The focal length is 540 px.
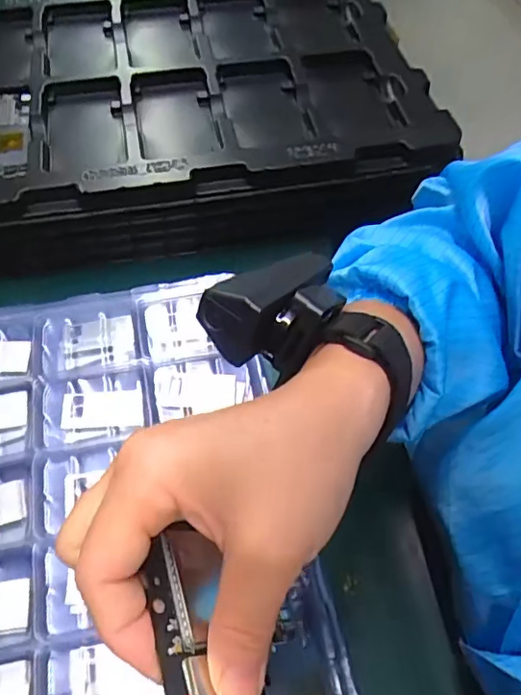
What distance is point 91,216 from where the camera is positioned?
0.453m

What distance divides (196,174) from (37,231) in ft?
0.466

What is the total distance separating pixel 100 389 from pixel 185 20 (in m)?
0.480

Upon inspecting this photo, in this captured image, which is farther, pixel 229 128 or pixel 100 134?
pixel 100 134

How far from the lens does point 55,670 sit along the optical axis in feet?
0.791

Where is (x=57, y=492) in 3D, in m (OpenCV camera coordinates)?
(-0.108, 0.077, 0.282)

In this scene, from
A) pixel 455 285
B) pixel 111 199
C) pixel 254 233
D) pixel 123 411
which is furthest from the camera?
pixel 254 233

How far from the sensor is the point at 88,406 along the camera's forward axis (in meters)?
0.310

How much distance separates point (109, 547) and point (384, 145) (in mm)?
412

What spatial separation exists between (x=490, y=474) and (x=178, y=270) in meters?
0.378

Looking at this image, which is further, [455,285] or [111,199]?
[111,199]

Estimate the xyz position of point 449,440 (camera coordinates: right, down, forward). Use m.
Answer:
(0.106, 0.053, 0.306)

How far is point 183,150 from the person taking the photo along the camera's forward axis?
0.538m

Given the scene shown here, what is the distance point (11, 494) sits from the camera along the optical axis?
0.923 ft

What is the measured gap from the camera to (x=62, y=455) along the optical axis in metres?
0.291

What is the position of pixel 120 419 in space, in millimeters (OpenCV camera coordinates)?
(-80, 41, 305)

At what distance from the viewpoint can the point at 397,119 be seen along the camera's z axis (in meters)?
0.504

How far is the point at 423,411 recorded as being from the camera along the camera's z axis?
25.8 centimetres

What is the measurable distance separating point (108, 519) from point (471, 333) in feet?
0.625

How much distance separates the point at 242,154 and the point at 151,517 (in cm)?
37.3

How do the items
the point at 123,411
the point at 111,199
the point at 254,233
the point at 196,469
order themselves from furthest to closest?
the point at 254,233 > the point at 111,199 > the point at 123,411 > the point at 196,469

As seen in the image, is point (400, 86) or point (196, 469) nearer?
point (196, 469)

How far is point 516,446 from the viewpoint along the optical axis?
0.781 ft
